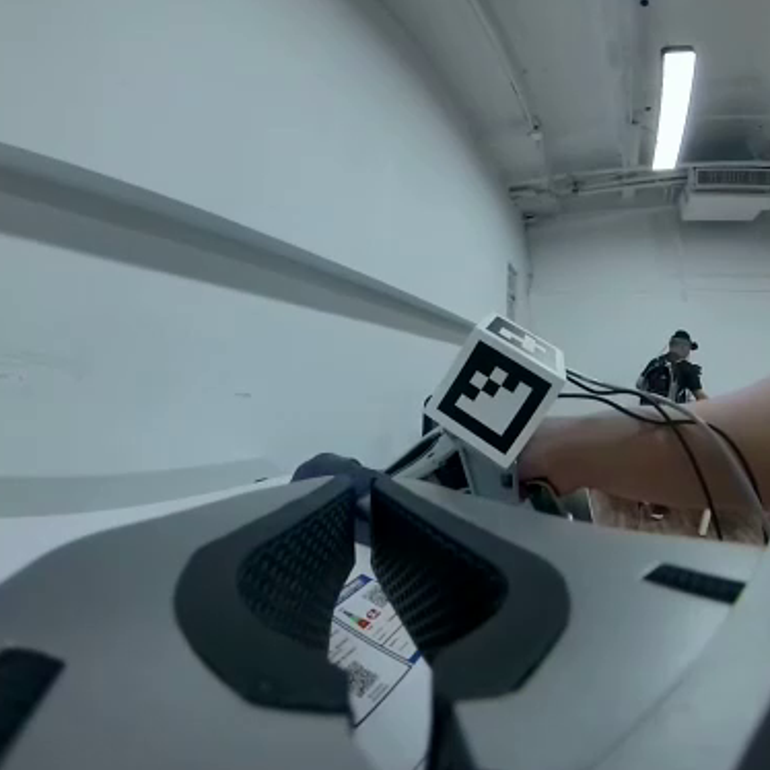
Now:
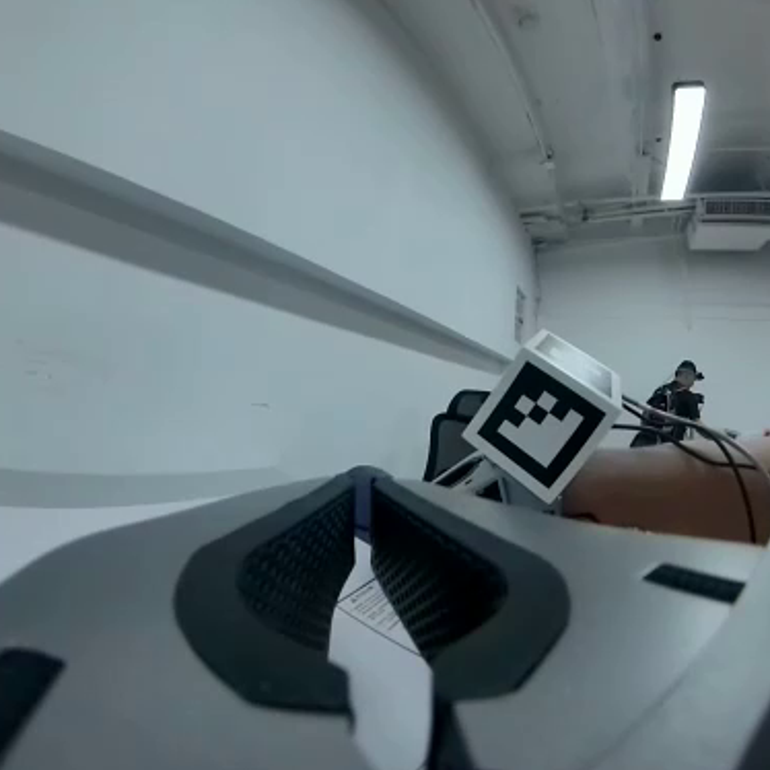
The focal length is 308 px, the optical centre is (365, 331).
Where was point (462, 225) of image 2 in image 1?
[448, 201]
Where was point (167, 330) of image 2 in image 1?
[141, 324]
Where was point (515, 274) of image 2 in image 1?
[506, 250]
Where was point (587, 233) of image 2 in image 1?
[578, 206]
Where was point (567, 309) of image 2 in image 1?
[559, 284]
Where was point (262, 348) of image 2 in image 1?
[243, 337]
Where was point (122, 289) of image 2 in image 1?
[91, 284]
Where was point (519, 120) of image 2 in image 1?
[504, 91]
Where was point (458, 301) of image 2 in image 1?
[447, 279]
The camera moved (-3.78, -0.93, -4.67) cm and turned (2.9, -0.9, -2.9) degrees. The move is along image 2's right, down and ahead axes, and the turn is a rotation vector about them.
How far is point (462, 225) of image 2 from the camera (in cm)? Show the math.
Match in image 1: (448, 201)
Lens distortion: too large to triangulate
Estimated depth ≈ 191.1 cm
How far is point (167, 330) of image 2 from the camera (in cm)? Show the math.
Match in image 1: (141, 324)
Lens distortion: too large to triangulate
Estimated depth ≈ 80.8 cm
